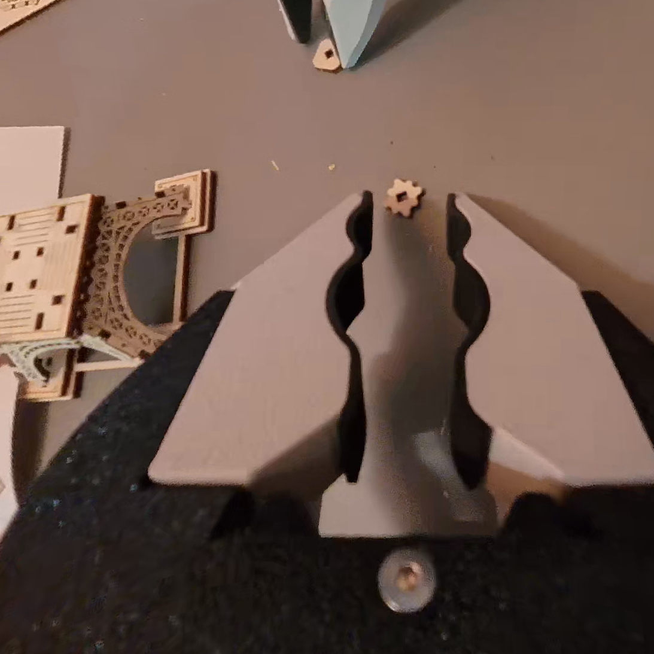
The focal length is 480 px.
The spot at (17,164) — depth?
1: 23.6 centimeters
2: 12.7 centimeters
1: 23.6 centimeters
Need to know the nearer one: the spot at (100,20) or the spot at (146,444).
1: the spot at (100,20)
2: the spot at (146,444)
2: the spot at (146,444)
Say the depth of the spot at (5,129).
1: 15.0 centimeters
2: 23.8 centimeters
2: 23.8 centimeters
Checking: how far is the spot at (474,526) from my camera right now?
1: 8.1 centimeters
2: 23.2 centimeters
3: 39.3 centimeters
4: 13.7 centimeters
4: 13.7 centimeters
